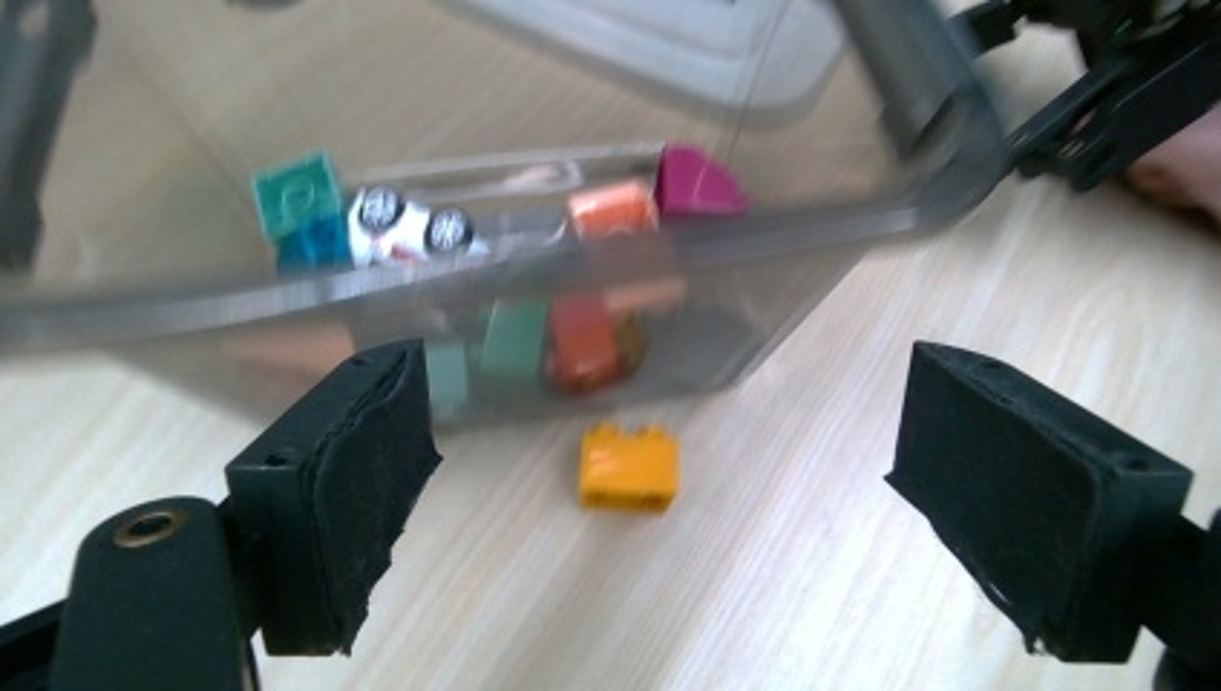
Q1. If you cut the photo vertically between the teal brick at pixel <298, 191> and the orange brick at pixel <629, 464>, would the orange brick at pixel <629, 464> be on the right-hand piece?
A1. yes

Q2. Suppose the teal brick at pixel <298, 191> gets bumped rightward in the photo. Does that move it toward the centre?
A2. yes

